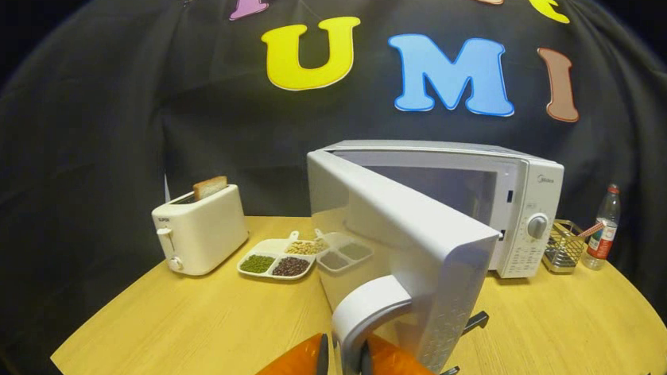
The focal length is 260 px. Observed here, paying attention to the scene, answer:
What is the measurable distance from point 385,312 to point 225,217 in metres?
0.524

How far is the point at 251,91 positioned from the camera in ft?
2.517

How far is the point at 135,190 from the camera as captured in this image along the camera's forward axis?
723mm

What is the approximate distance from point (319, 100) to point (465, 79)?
428 millimetres

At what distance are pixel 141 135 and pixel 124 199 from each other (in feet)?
0.864

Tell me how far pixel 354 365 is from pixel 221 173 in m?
0.859

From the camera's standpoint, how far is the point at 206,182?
1.751 ft

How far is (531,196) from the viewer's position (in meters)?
0.316

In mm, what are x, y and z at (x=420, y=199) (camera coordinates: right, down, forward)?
(48, 6, 140)

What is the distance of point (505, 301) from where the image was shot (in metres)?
0.319

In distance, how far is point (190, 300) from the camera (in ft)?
1.237

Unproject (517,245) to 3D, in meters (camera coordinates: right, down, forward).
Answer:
(0.303, 0.094, 0.342)

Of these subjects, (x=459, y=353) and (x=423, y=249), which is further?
(x=459, y=353)

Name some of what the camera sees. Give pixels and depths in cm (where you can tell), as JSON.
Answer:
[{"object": "wooden table", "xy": [185, 334], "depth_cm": 28.7}, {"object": "white toaster", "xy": [199, 228], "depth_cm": 46.3}, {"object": "bottle", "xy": [606, 235]}, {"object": "wire basket", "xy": [563, 246]}, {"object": "white microwave", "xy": [512, 199], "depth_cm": 35.2}]

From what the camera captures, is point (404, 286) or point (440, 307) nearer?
point (440, 307)

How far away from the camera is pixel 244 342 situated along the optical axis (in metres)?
0.280

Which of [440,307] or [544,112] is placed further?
[544,112]

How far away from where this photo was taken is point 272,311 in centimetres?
35.4
